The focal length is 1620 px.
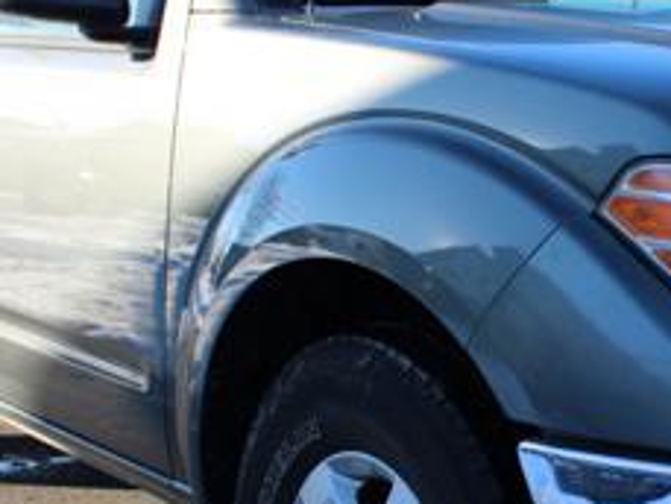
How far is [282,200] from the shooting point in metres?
2.64

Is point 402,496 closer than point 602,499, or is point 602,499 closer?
point 602,499

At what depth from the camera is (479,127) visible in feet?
7.64

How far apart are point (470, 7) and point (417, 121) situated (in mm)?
639

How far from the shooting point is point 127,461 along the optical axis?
10.8 feet

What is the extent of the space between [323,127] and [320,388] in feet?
1.37

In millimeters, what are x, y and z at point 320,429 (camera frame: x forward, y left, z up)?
(2531, 22, -275)

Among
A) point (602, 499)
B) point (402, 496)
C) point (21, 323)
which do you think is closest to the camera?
point (602, 499)

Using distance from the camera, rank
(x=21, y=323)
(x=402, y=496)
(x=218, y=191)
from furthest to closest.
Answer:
(x=21, y=323)
(x=218, y=191)
(x=402, y=496)

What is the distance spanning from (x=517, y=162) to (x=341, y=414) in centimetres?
50

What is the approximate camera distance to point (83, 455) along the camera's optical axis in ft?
11.3

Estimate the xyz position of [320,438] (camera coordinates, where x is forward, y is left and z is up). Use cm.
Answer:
(254, 2, -29)

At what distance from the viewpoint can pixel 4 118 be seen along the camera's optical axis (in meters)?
3.58

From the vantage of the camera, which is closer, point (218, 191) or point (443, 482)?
point (443, 482)

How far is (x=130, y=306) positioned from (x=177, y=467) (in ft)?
1.05

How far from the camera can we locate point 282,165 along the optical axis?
8.77ft

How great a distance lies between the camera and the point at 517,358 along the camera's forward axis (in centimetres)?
212

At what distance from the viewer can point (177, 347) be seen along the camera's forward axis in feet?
9.71

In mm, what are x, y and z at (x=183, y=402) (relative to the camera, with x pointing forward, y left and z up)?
(2946, 270, -270)

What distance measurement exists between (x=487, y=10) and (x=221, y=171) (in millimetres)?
569

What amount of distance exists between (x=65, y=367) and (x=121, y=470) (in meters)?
0.25

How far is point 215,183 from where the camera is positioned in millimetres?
2869

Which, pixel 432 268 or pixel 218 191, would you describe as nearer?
pixel 432 268
